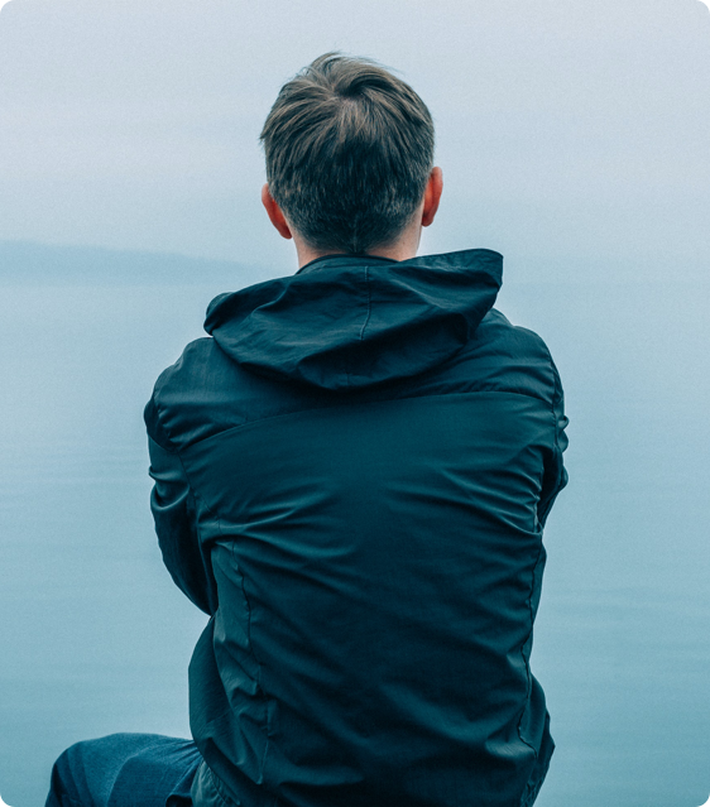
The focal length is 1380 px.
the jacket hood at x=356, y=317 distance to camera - 140.6 centimeters
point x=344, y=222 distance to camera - 154.8 centimeters
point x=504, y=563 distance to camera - 142.3 centimeters
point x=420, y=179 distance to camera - 157.1 centimeters
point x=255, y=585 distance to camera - 141.7 centimeters
